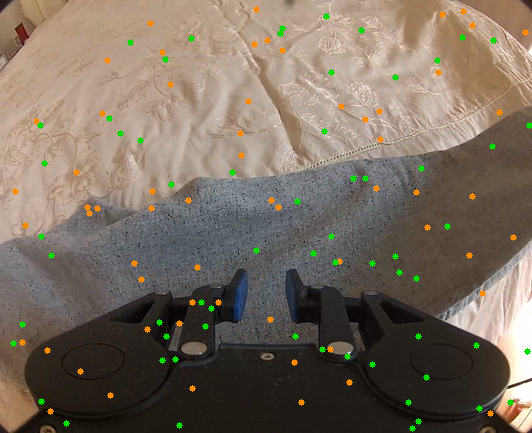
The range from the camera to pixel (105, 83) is 29 cm.
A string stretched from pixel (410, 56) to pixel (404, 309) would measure 50 cm.
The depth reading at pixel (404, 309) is 8 cm.
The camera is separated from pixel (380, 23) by 38 cm.
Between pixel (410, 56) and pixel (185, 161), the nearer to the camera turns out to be pixel (185, 161).
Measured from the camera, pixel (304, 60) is 32 cm away.
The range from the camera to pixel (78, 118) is 27 cm.
